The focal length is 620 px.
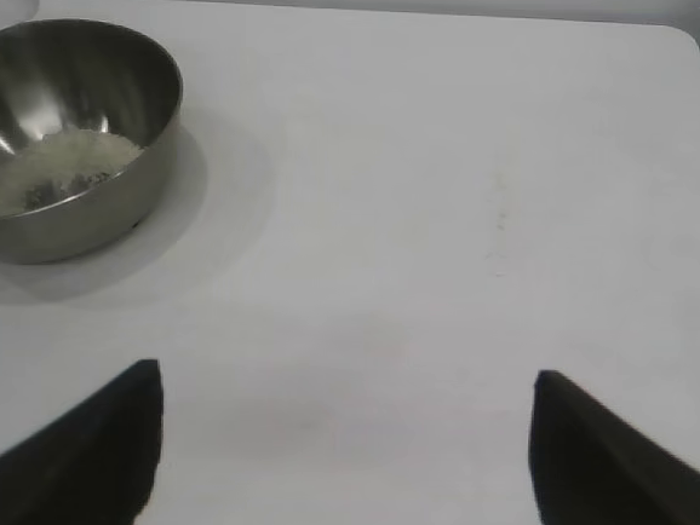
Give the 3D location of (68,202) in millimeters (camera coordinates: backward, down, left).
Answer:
(-358, -34, 161)

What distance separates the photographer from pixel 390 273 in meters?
0.422

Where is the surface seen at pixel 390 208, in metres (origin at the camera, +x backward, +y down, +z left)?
(-0.462, -0.040, -0.030)

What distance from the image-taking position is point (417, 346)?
38.5cm

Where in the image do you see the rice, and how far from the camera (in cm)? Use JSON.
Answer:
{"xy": [55, 173], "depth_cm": 48.1}

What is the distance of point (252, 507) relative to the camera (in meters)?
0.325

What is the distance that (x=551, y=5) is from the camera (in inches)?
26.22

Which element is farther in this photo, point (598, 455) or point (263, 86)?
point (263, 86)

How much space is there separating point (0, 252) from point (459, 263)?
0.291m

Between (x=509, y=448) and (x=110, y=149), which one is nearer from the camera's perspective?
(x=509, y=448)

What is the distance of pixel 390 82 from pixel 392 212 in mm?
168

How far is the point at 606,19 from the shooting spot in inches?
26.27

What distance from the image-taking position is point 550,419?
11.3 cm

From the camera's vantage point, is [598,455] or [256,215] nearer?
[598,455]

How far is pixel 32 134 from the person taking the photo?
49.5cm

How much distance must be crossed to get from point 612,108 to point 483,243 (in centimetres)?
20.6

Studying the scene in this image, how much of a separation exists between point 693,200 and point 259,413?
0.353 m

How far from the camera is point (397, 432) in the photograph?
0.350 metres
